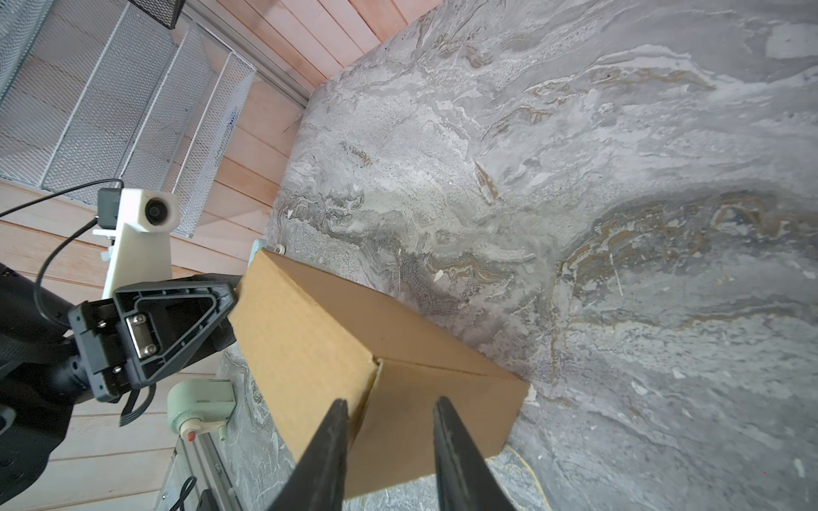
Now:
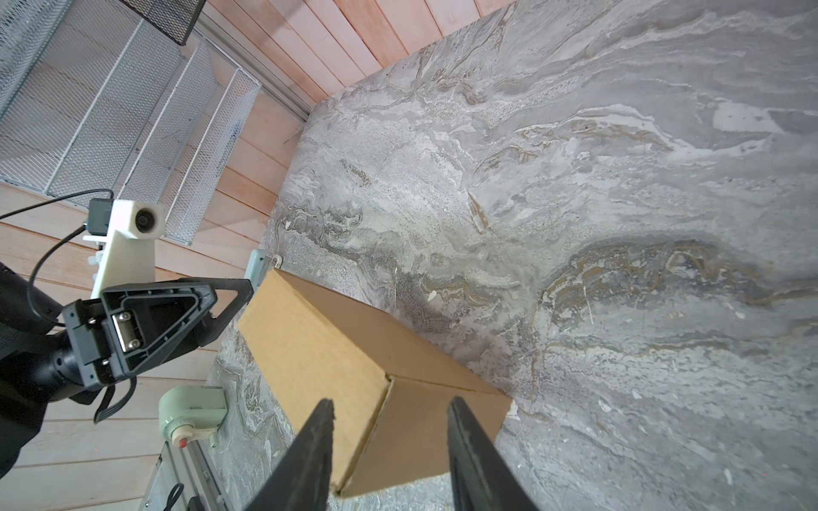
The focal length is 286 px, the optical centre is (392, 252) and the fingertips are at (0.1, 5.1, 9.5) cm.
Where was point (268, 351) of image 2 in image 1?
[252, 337]
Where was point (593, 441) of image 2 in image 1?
[626, 428]
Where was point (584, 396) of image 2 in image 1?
[614, 377]
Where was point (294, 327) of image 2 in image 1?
[278, 306]
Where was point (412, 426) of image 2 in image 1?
[411, 413]
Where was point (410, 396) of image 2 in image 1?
[404, 381]
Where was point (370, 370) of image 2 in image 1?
[356, 352]
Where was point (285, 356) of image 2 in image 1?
[269, 341]
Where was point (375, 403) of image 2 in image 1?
[362, 390]
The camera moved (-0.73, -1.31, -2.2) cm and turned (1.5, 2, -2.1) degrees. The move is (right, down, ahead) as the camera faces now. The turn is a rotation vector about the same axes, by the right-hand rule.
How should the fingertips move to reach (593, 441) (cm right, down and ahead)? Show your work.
Match in image 1: (626, 428)
Lens distortion: small
With the camera's turn undone = (626, 428) rotated by (-1.5, -2, 2.1) degrees = (607, 442)
Disparity in x = 607 - 593 = 14 px
Pixels from centre = 607 - 392 = 215 px
Depth = (focal length · move right - pixels from centre · move ahead) / disparity = (286 · (-0.73) - 215 · (-2.2)) / 14 = (-208.78 - (-473)) / 14 = 264.22 / 14 = 18.9 cm
Right of the camera ≈ 13.3 cm
Down from the camera ≈ 11.7 cm
Offset = (right, down, depth) - fingertips = (13.3, 11.7, 18.9) - (0.1, 5.1, 9.5) = (13.2, 6.6, 9.4) cm
Between the fingers? no
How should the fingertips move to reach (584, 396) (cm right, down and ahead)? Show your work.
Match in image 1: (614, 377)
Lens distortion: small
With the camera's turn undone = (614, 377) rotated by (-1.5, -2, 2.1) degrees = (596, 390)
Disparity in x = 596 - 584 = 12 px
Pixels from centre = 596 - 392 = 204 px
Depth = (focal length · move right - pixels from centre · move ahead) / disparity = (286 · (-0.73) - 204 · (-2.2)) / 12 = (-208.78 - (-448.8)) / 12 = 240.02 / 12 = 20.0 cm
Right of the camera ≈ 13.5 cm
Down from the camera ≈ 9.4 cm
Offset = (right, down, depth) - fingertips = (13.5, 9.4, 20.0) - (0.1, 5.1, 9.5) = (13.4, 4.3, 10.5) cm
Between the fingers? no
